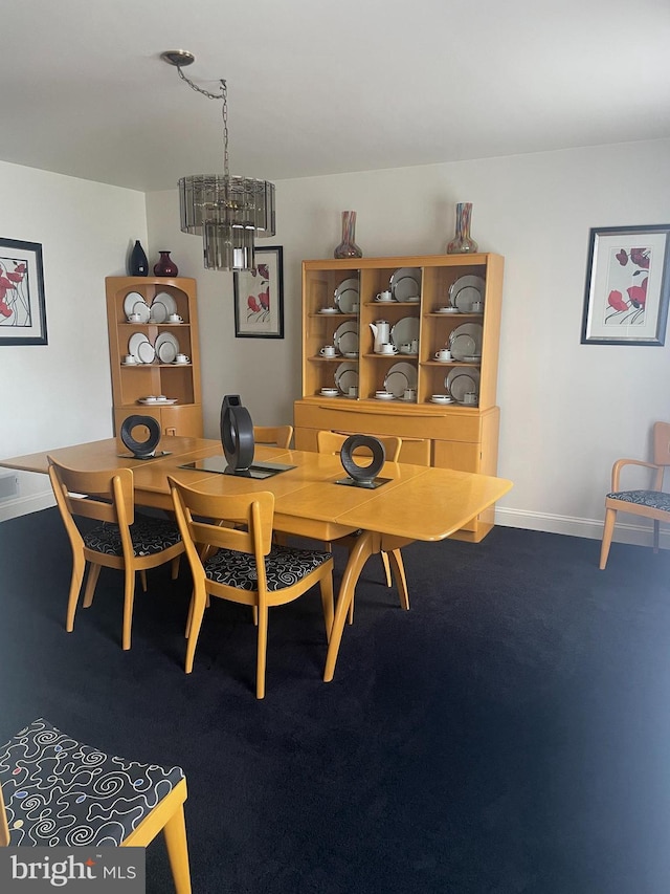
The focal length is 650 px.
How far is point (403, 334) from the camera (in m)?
4.74
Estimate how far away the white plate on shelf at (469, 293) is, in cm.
446.9
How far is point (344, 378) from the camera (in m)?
5.01
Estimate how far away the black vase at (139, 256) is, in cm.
544.1
